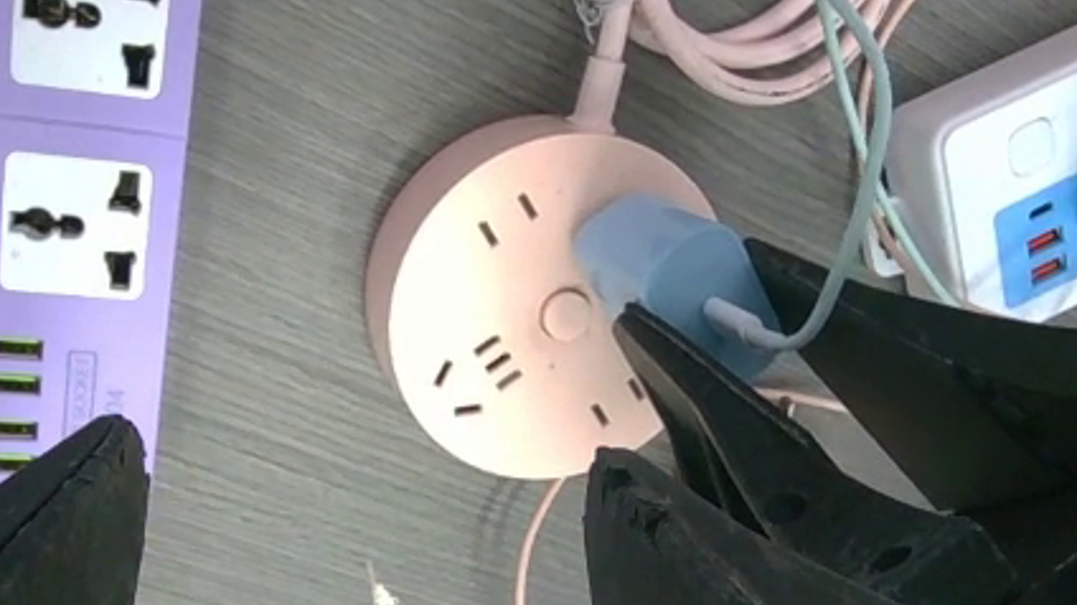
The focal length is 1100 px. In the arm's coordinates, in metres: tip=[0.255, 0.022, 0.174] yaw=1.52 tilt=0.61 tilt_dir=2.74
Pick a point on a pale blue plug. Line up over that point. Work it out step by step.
Pale blue plug: pixel (661, 255)
Where the gripper would land: (231, 214)
Gap right in the image ≈ 0.092 m
Gap up in the image ≈ 0.000 m
Image right, in the arm's axes = (cos(yaw), sin(yaw)) = (cos(1.52), sin(1.52)) = (0.051, 0.999)
Image up, in the arm's axes = (-sin(yaw), cos(yaw)) = (-0.999, 0.051)
Move = gap right × image right + gap up × image up = 0.092 × (0.051, 0.999) + 0.000 × (-0.999, 0.051) = (0.005, 0.092) m
Target = tip + move = (0.255, 0.022) + (0.005, 0.092) = (0.260, 0.114) m
Distance to move = √(0.005² + 0.092²) = 0.092 m
Lined up to begin with (within 0.02 m)? 0.092 ≥ 0.02, so no
